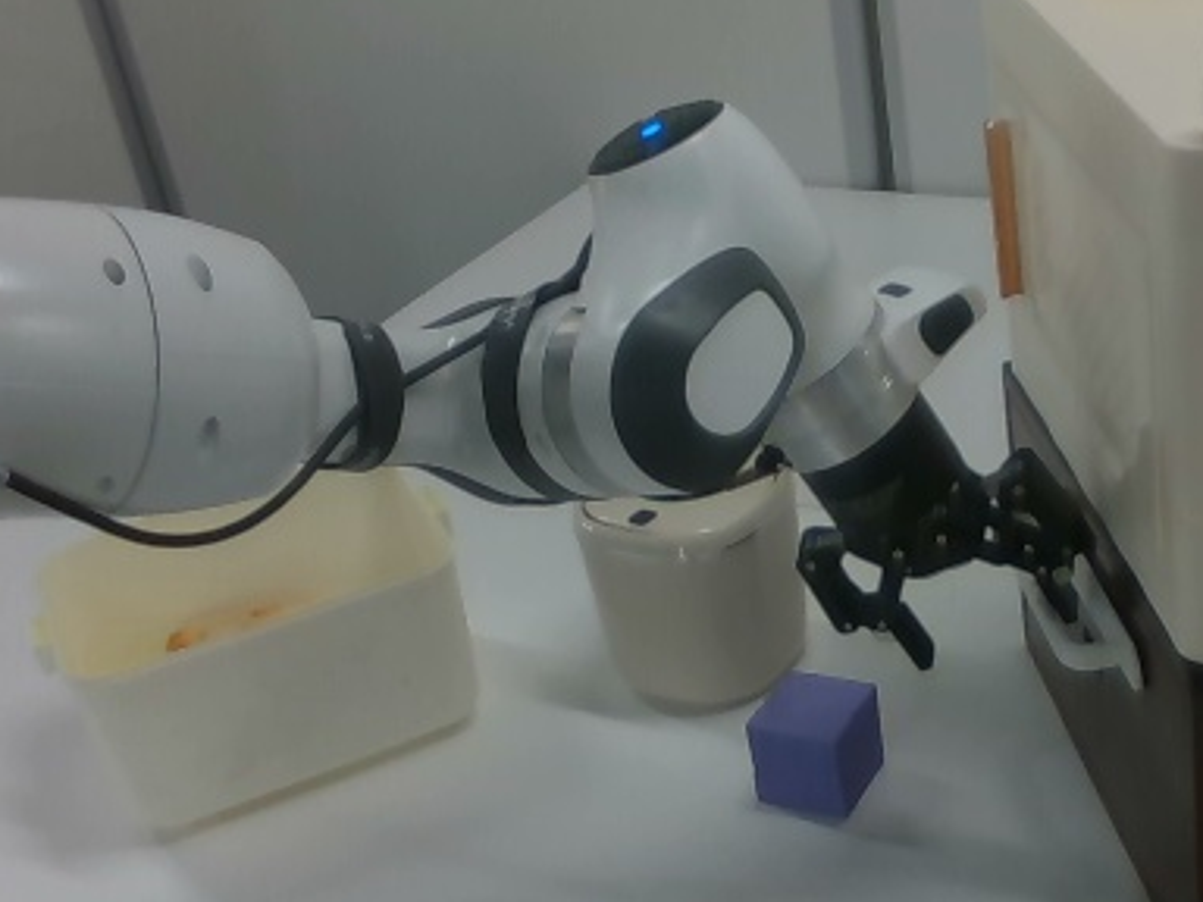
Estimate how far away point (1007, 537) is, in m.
0.994
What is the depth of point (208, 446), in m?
0.652
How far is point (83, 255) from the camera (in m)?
0.624
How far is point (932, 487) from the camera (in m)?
0.949
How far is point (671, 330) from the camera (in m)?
0.805
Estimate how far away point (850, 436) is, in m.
0.911
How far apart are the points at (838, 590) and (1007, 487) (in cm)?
11.5
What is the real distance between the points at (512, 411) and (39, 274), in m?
0.263
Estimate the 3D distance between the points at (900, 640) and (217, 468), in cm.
46.4
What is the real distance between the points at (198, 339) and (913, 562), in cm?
45.0
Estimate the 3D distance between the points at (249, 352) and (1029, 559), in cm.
45.8
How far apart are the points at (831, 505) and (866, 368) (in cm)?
8.4
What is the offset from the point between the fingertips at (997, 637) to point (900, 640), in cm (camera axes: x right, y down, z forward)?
-5.4, 0.2, -0.4
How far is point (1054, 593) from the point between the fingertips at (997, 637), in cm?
5.5
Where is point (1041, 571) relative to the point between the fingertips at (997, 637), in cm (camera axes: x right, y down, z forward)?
1.8, -3.5, -5.4
